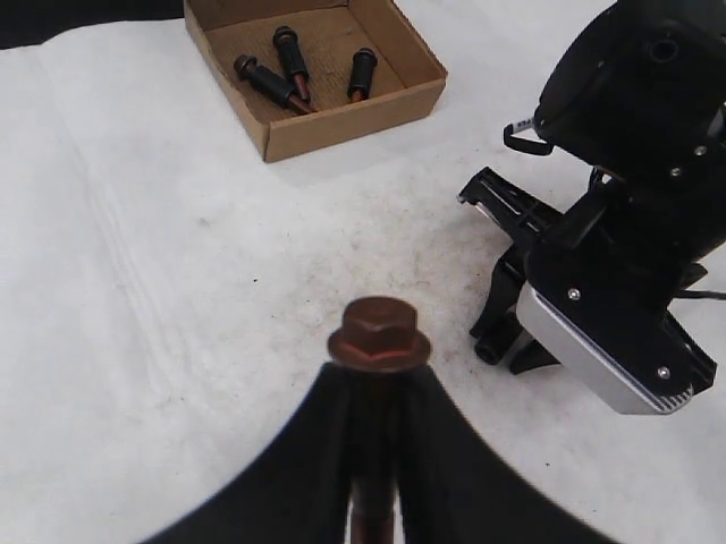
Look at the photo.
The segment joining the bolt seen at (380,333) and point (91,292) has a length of 28.0 cm.
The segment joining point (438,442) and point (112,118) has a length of 38.6 cm.
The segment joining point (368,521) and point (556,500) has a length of 25.7 cm.
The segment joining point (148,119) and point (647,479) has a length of 40.7 cm.
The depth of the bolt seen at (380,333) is 10.3 cm.
